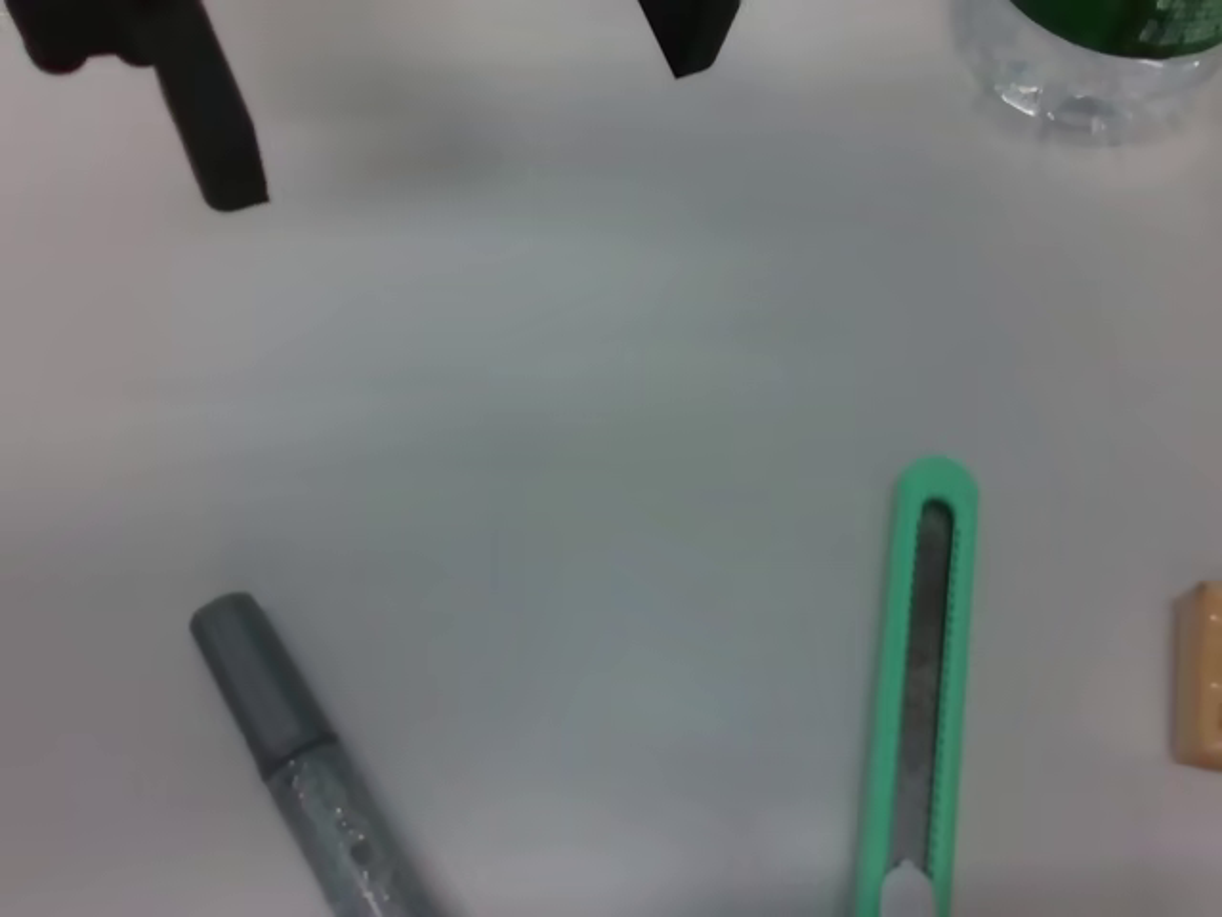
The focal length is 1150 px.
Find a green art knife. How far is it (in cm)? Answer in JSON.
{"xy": [905, 858], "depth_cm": 19.5}
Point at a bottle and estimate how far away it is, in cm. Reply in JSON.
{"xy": [1104, 71], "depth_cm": 24.1}
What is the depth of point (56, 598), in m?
0.217
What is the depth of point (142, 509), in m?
0.224
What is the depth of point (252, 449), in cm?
23.0
